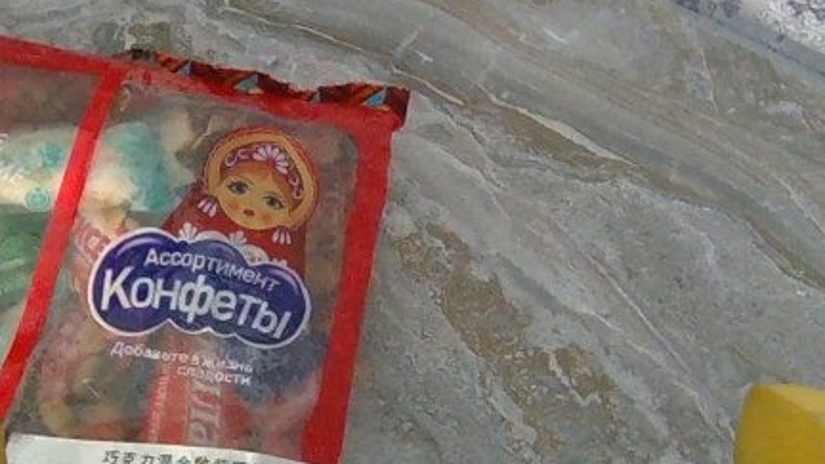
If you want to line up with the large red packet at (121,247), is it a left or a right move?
Left.

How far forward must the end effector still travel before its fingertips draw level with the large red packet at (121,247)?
0.129 m.

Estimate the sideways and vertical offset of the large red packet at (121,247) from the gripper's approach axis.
Left by 0.077 m; down by 0.057 m.

